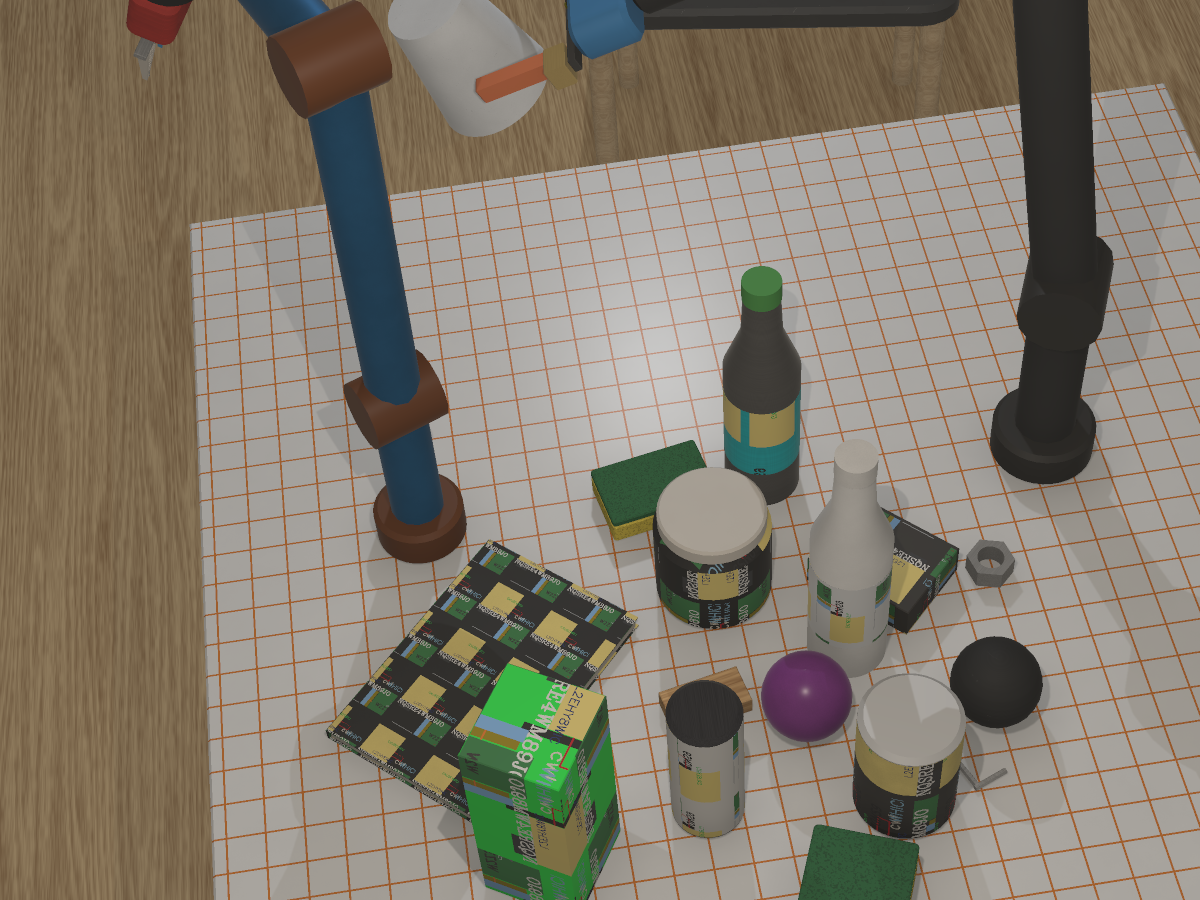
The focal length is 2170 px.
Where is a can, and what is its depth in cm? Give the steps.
Location: (907, 755)
Endpoints: (855, 751), (960, 761)
Apparent size = √((960 - 855)² + (761 - 751)²) = 105 px
Physical size ≈ 7.1 cm
Distance from the camera = focal length · physical size / apparent size = 2170 · 7.1 / 105 = 146.7 cm
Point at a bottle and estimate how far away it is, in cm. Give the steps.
Location: (851, 565)
Endpoints: (809, 557), (892, 559)
Apparent size = √((892 - 809)² + (559 - 557)²) = 83 px
Physical size ≈ 5.8 cm
Distance from the camera = focal length · physical size / apparent size = 2170 · 5.8 / 83 = 151.6 cm
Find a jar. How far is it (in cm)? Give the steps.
Location: (712, 548)
Endpoints: (712, 467), (712, 628)
Apparent size = 628 - 467 = 161 px
Physical size ≈ 12.4 cm
Distance from the camera = focal length · physical size / apparent size = 2170 · 12.4 / 161 = 167.1 cm
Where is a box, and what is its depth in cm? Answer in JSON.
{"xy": [541, 787], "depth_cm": 138.4}
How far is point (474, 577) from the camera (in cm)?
169.7
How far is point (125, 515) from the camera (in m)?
2.62
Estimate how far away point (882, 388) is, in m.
1.81
